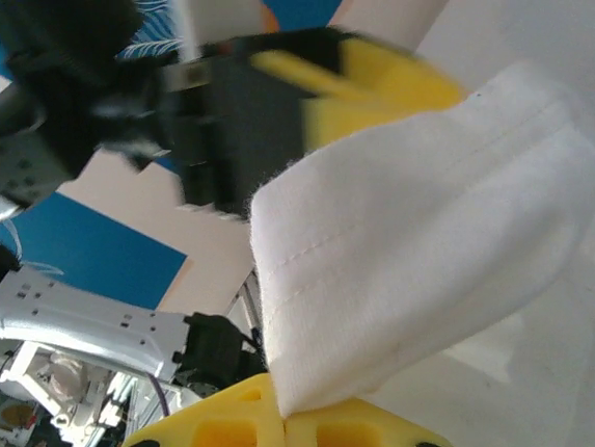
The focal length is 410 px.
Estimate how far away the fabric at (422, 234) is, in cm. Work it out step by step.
Real span ~ 4.6 cm
Edge pixels: (373, 128), (469, 336)
Apparent span = sqrt((469 - 373)**2 + (336 - 128)**2) = 229 px
Depth = focal length * real span / apparent span = 410 * 4.6 / 229 = 8.2 cm
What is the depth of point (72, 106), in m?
0.227
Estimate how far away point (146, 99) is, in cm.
20.1
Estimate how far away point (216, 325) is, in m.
0.472
